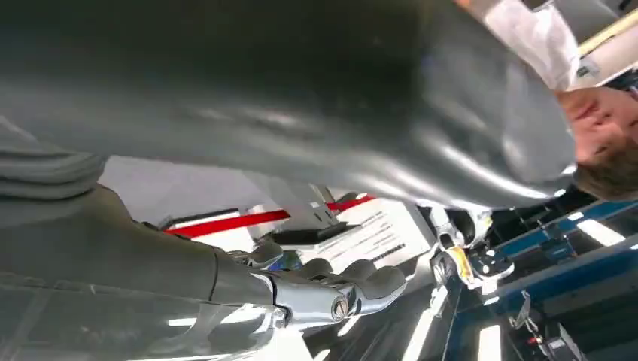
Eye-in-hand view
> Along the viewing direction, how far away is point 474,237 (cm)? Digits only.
176
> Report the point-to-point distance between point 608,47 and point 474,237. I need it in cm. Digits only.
151
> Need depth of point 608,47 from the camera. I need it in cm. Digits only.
201
